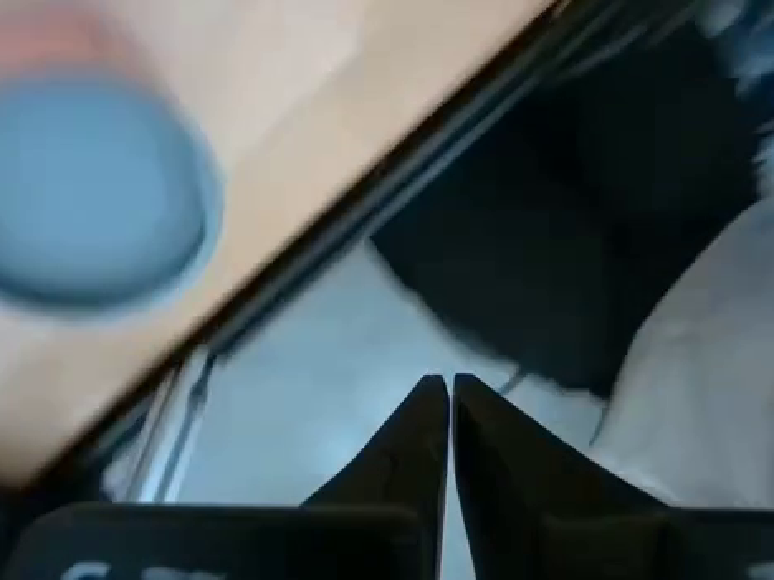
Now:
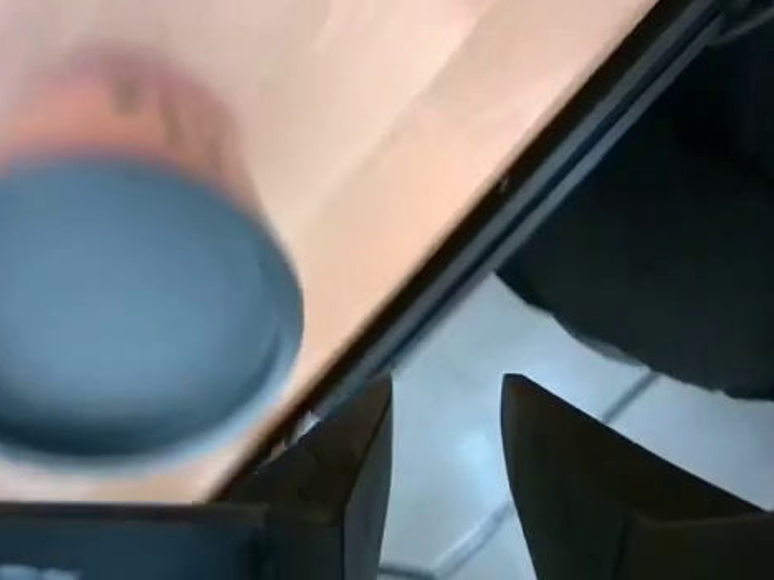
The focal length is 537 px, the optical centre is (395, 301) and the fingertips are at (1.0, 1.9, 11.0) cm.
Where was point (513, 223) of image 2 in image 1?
[388, 197]
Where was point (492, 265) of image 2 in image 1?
[367, 231]
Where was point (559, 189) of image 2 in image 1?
[427, 173]
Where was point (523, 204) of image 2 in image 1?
[397, 181]
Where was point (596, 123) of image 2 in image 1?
[457, 125]
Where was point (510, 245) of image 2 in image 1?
[384, 215]
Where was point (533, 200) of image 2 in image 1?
[406, 179]
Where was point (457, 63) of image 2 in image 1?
[350, 64]
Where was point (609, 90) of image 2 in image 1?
[471, 99]
